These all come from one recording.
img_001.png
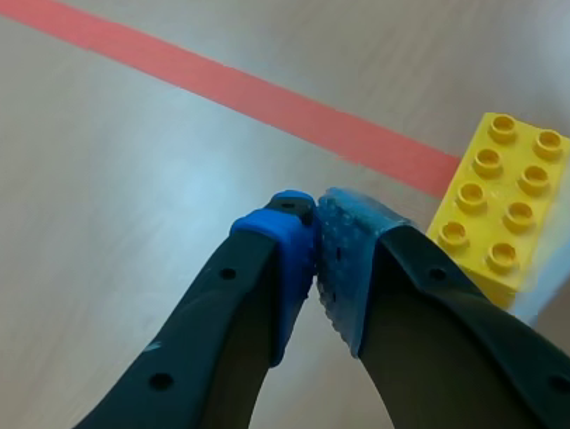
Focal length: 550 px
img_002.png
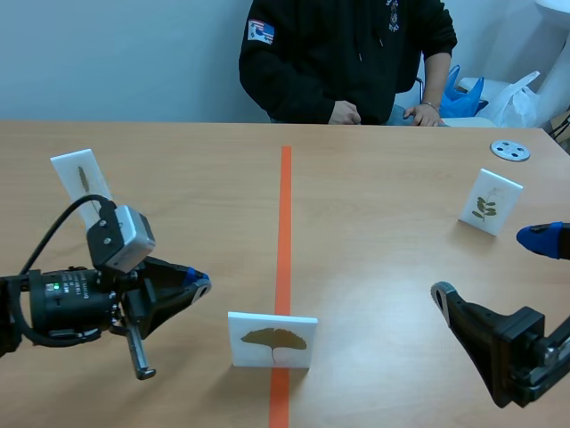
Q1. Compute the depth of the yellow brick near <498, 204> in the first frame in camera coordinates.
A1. 18.7 centimetres

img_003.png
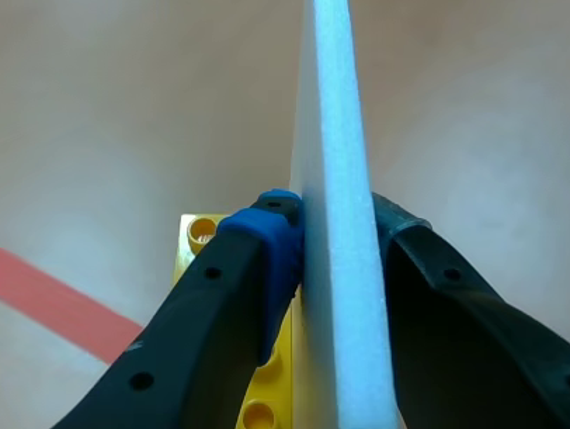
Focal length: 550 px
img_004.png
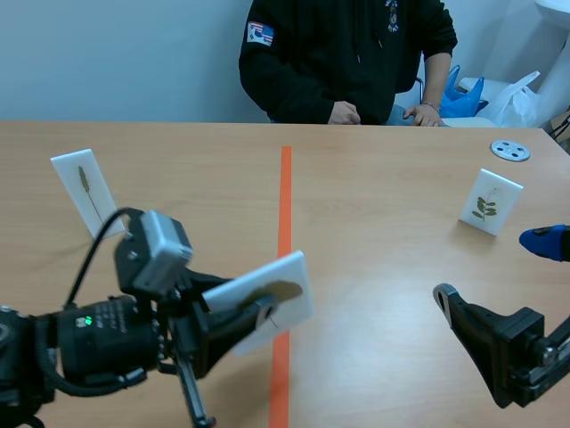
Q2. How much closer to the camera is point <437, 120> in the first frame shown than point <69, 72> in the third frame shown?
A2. 10.9 centimetres

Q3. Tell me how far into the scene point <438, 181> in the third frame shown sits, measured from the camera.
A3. 30.9 centimetres

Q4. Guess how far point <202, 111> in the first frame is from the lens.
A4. 23.8 centimetres

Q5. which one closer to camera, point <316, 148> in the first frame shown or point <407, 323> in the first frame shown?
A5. point <407, 323> in the first frame shown

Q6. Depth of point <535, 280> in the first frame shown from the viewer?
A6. 15.4 centimetres

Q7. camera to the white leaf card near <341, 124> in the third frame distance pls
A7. 9.3 centimetres

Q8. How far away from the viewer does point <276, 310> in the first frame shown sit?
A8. 10.6 centimetres

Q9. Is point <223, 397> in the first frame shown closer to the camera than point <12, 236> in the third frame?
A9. yep

